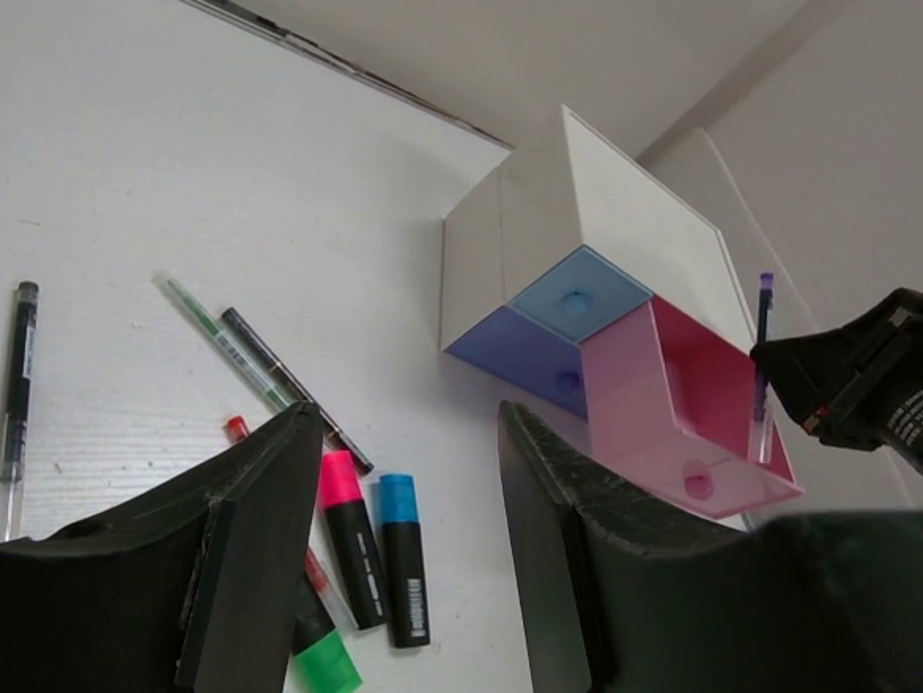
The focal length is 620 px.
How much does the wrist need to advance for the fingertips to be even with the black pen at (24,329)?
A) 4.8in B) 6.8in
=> A)
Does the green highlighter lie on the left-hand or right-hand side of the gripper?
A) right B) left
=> B)
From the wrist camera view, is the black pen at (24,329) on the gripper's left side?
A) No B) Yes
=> B)
